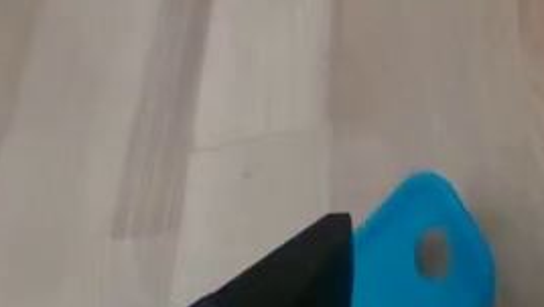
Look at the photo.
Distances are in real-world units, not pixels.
how far between the spot at 106,244 and the spot at 275,53
Tell me briefly.
Answer:
My estimate is 6.9 centimetres.
What's the camera depth reading for the spot at 435,149? Tell me briefly.
Answer:
Maybe 13.0 centimetres.
For my depth test, please say which of the spot at 106,244 and the spot at 469,74 is the farther object. Tell me briefly.
Answer:
Farther: the spot at 106,244
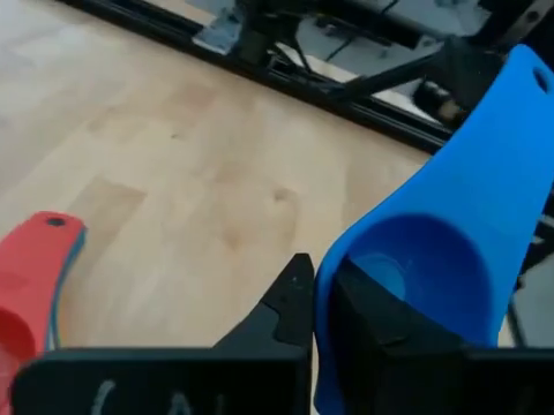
how far between the spot at 88,73 and the spot at 446,218
Tell me briefly.
Answer:
My estimate is 46.1 centimetres.
What's the camera depth reading for the spot at 187,280? Tell me briefly.
Answer:
Maybe 29.5 centimetres.
For my depth test, please say which of the spot at 432,233 and the spot at 84,166 is the farther object. Tell me briefly.
Answer:
Farther: the spot at 84,166
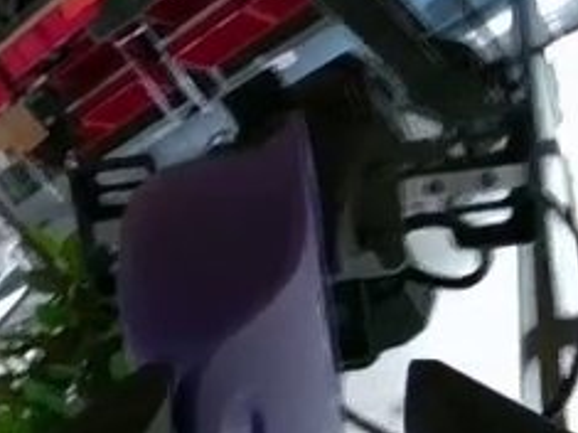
how far between the spot at 421,372 and the spot at 35,335
Tell me briefly.
Answer:
My estimate is 44.8 centimetres.
What's the camera depth reading for the spot at 6,6? Tell me briefly.
Answer:
Maybe 340.3 centimetres.
For my depth test, please say which of the spot at 421,372 and the spot at 190,45 is the farther object. Tell me briefly.
Answer:
Farther: the spot at 190,45
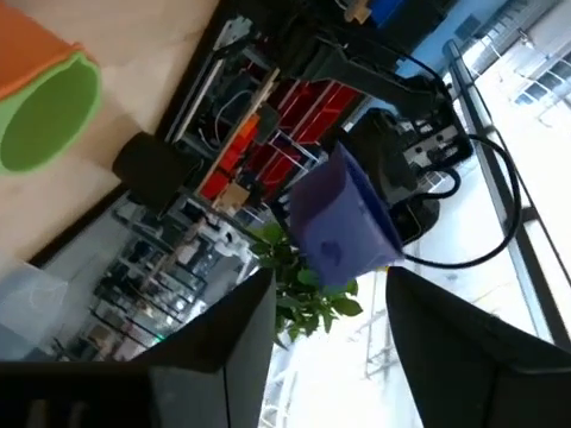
how far between the spot at 189,232 and the spot at 115,88
Tell me briefly.
Answer:
My estimate is 333.4 centimetres.
What's the camera depth reading for the spot at 321,304? Tell me briefly.
Answer:
Maybe 53.6 centimetres.
For my depth test, please say which of the spot at 112,23 and the spot at 125,52 is the farther object. Tell me briefly.
Answer:
Farther: the spot at 125,52
